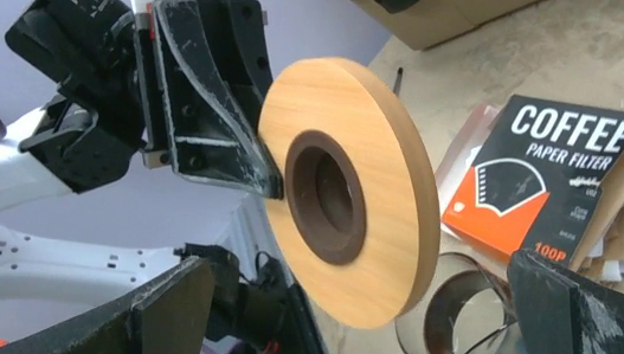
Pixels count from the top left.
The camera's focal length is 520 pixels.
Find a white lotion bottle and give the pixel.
can't see any white lotion bottle
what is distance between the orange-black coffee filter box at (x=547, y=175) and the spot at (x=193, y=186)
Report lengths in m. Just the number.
0.600
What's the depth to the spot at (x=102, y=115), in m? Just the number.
0.391
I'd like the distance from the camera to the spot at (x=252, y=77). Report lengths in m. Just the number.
0.281
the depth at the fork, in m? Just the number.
not in the image
